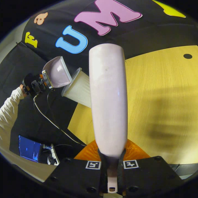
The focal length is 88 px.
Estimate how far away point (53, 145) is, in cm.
110.4
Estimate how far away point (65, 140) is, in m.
1.225
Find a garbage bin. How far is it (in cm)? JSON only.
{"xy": [78, 89], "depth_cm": 44.9}
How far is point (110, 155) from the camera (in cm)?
8.7
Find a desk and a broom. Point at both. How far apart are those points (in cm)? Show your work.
Desk: pixel (174, 110), depth ~ 25.9 cm
Broom: pixel (108, 99), depth ~ 8.4 cm
Difference in the image plane ~ 24.7 cm
Depth difference = 25.9 - 8.4 = 17.5 cm
Straight-line distance = sqrt(difference in the image plane**2 + depth difference**2) = sqrt(24.7**2 + 17.5**2) = 30.3 cm
